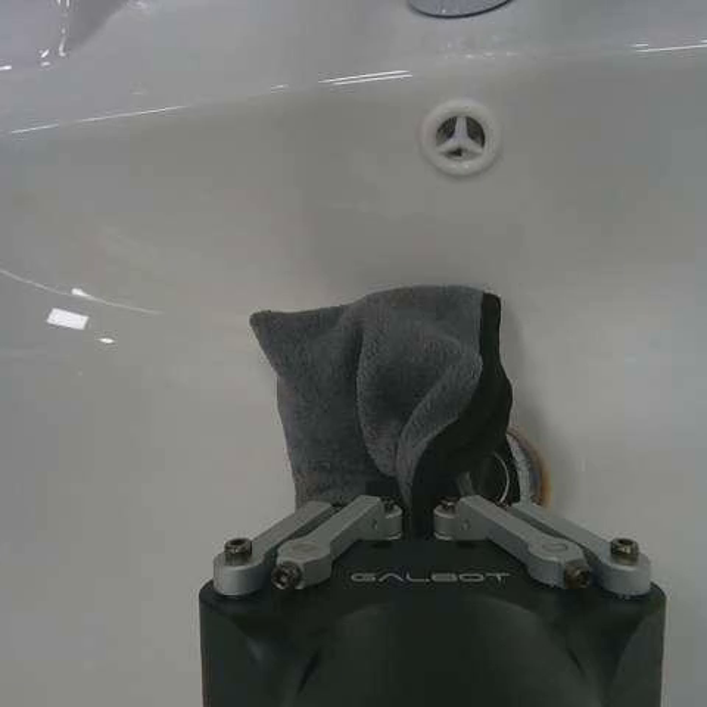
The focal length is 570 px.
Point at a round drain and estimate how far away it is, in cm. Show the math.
Pixel: (458, 131)
Edge pixels: (421, 138), (498, 138)
Apparent span = 498 - 421 = 77 px
Real span ~ 2.7 cm
Distance = focal length * real span / apparent span = 570 * 2.7 / 77 = 20.0 cm
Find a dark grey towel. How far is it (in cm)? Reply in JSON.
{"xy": [394, 386], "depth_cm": 18.5}
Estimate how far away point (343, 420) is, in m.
0.197
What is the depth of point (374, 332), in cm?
19.1
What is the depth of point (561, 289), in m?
0.222
